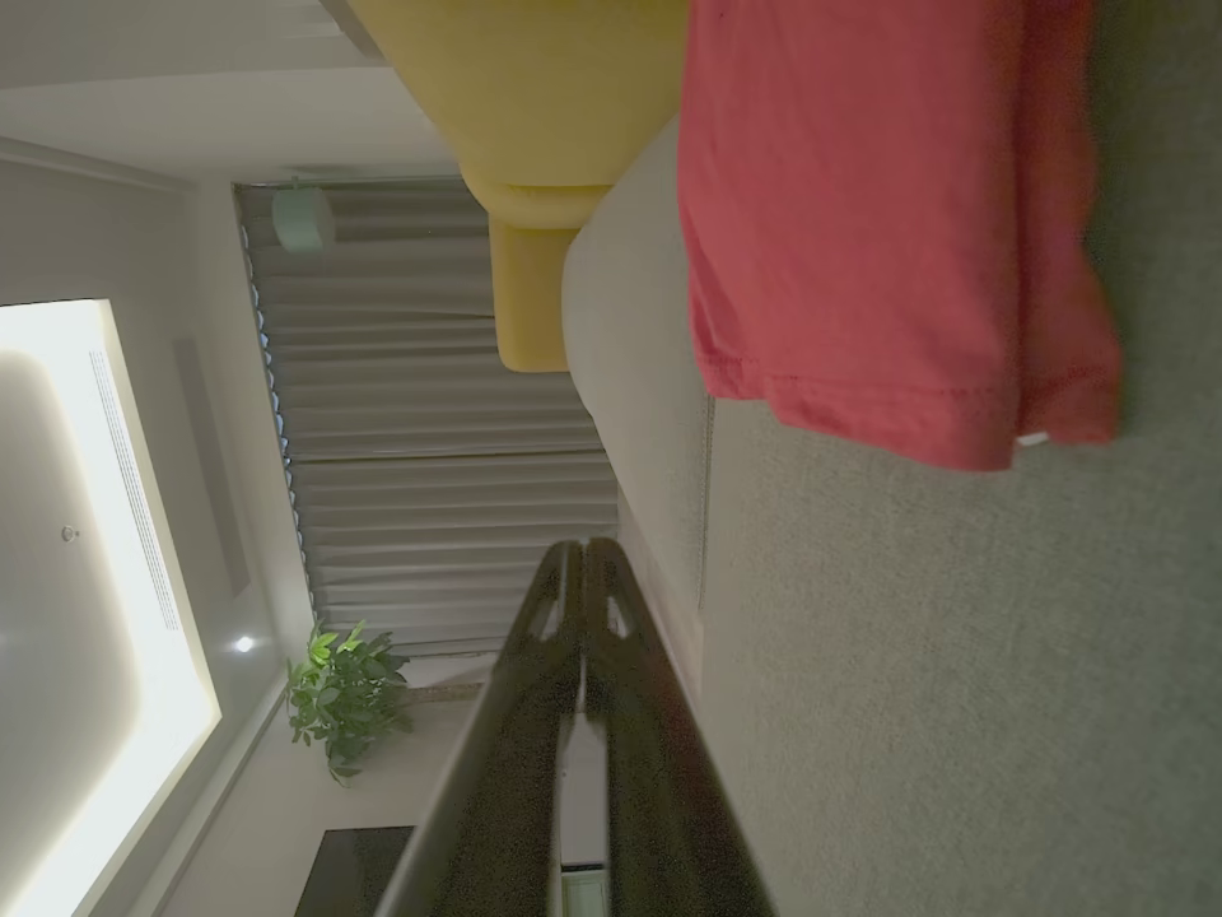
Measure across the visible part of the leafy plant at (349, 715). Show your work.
Real span ≈ 74.7 cm
Endpoints: (345, 637), (353, 774)
Span in pixels = √((353 − 345)² + (774 − 637)²) = 137 px
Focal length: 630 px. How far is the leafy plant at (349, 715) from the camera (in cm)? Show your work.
Distance = focal length × real span ÷ span in pixels = 630 × 74.7 ÷ 137 = 343.5 cm
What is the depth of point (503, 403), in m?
3.754
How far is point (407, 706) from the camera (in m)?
3.704
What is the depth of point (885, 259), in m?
0.136
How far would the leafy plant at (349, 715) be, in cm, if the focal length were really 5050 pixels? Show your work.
Distance = focal length × real span ÷ span in pixels = 5050 × 74.7 ÷ 137 = 2753.5 cm
